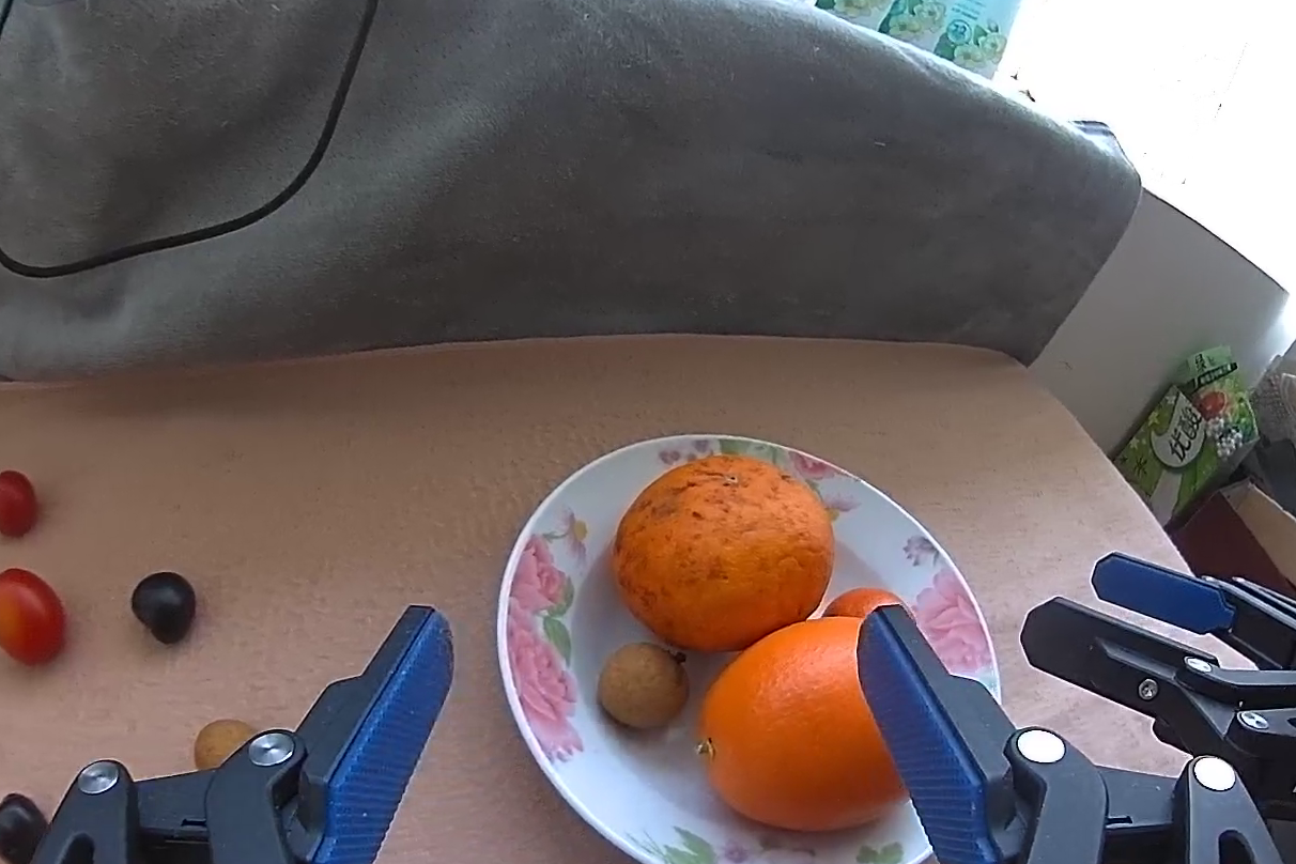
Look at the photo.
Tell me which of the flowered white plate and the green carton sits nearer to the lens.
flowered white plate
The brown longan: how wide? Give it in centimeters. Number only.
2.8
Depth to the brown longan, please. Give it in centimeters. Number only.
18.8
What depth would a depth sensor at the camera report for the grey blanket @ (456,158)? Give it in centimeters. Number only.
21.7
Find the distance between the grey blanket and the flowered white plate @ (533,629). Give it in centimeters. Number only.
16.6
